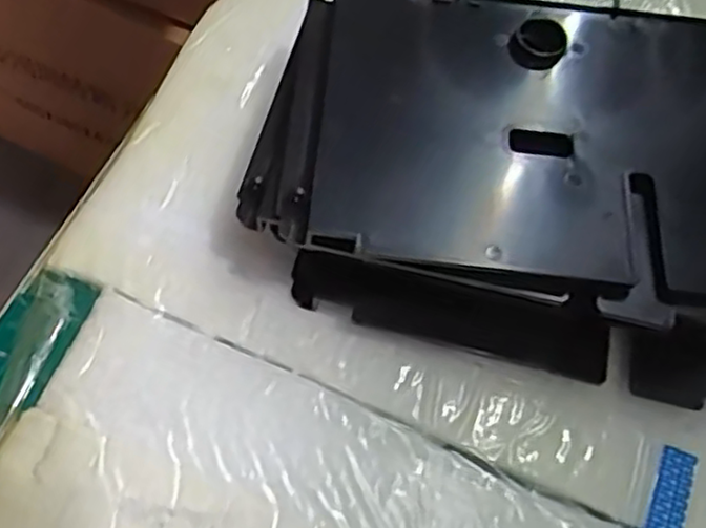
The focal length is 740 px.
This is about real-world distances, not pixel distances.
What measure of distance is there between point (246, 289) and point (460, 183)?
0.10 metres

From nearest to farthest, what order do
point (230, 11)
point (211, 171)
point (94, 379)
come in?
point (94, 379)
point (211, 171)
point (230, 11)

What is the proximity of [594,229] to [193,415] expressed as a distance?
16.1cm

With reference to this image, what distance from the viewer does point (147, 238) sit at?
0.31m

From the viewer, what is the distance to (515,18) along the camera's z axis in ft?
0.98

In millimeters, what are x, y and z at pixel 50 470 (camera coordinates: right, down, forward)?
(-109, 75, 265)

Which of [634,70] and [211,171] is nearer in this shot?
[634,70]

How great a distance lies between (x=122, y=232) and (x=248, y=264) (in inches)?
2.21

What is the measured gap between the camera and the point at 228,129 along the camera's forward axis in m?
0.34

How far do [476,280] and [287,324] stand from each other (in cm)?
8.2

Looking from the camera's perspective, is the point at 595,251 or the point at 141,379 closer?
the point at 595,251

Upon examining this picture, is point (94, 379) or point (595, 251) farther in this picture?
point (94, 379)

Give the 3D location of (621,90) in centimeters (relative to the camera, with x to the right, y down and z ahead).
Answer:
(10.4, -6.7, 29.2)

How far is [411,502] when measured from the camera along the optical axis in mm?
271

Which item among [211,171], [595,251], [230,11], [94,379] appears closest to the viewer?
[595,251]

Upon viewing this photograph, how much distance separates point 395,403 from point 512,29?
154 millimetres

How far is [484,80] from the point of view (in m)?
0.29

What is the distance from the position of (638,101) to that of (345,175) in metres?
0.12

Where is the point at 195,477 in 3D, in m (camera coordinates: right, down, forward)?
(-0.057, 0.077, 0.270)

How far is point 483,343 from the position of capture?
0.28 m

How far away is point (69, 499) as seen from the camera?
26.4cm

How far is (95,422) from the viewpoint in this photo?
27.5 cm

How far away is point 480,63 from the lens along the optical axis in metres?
0.29
